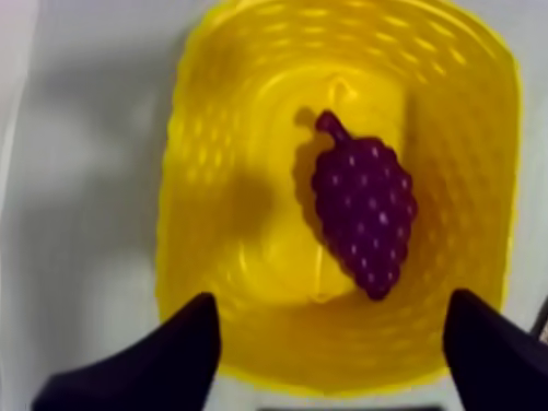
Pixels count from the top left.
The grapes is roughly 65 mm across.
The yellow basket lies at roughly 266 mm from the camera.
The estimate for the length of the grapes is 108 mm.
